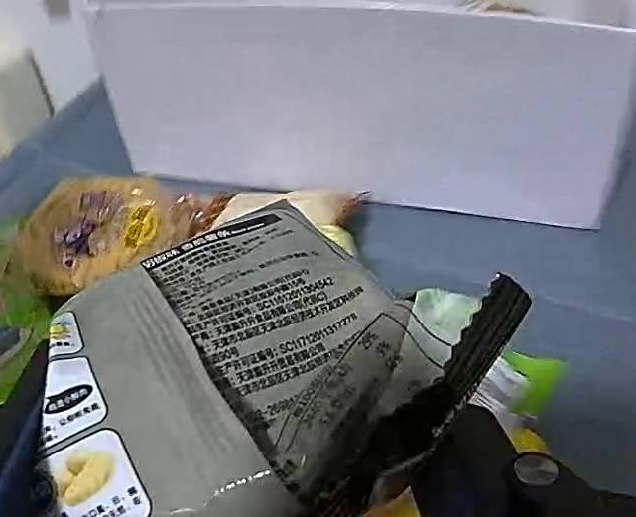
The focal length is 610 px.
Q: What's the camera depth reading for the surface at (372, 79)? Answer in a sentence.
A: Measured from the camera, the surface at (372, 79) is 0.28 m away.
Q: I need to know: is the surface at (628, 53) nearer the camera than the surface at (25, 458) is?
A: no
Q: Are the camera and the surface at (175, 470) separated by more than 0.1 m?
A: no
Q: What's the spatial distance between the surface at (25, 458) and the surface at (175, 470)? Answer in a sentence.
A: The 3D distance between the surface at (25, 458) and the surface at (175, 470) comes to 0.02 m.
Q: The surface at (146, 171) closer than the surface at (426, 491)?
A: no
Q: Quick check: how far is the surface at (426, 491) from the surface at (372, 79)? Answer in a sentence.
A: Between the surface at (426, 491) and the surface at (372, 79), the distance is 0.22 m.
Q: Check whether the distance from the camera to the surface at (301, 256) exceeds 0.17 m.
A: no
